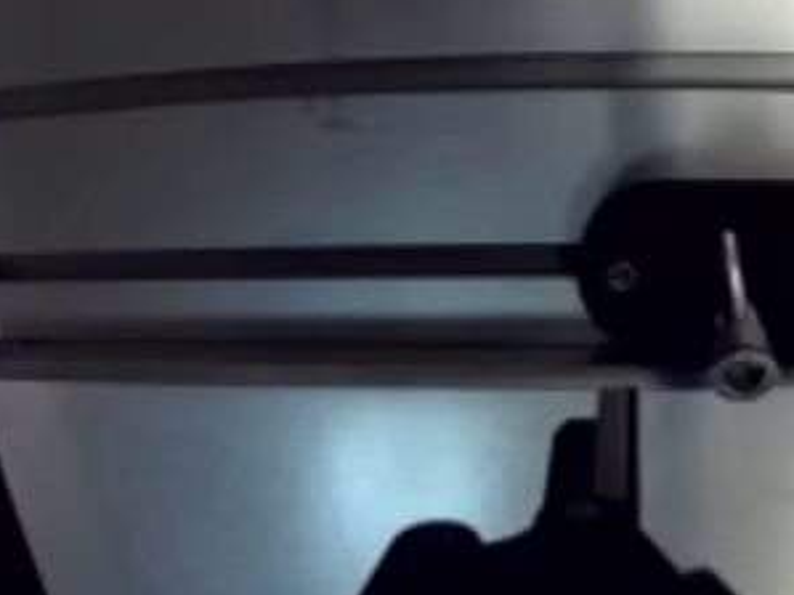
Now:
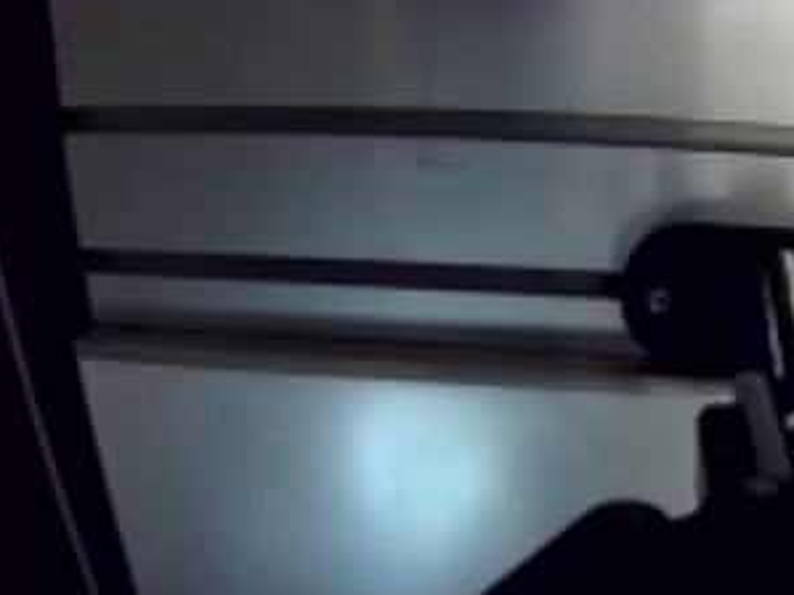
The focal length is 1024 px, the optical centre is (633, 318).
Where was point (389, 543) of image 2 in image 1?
[334, 579]
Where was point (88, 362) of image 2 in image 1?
out of view
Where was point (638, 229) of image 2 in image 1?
[596, 191]
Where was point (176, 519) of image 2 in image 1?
[100, 559]
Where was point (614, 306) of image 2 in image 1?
[570, 286]
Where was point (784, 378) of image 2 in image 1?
moved
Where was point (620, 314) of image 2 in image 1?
[577, 295]
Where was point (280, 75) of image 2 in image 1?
[170, 37]
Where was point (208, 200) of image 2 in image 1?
[102, 189]
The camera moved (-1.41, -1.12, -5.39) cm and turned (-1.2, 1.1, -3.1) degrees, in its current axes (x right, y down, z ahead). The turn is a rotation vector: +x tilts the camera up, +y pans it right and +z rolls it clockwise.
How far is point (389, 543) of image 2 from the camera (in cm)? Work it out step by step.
Match in image 1: (334, 579)
Lens distortion: too large to triangulate
Estimated depth ≈ 35.0 cm
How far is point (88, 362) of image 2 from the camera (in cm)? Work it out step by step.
Match in image 1: out of view, so can't triangulate
Estimated depth ≈ 31.6 cm
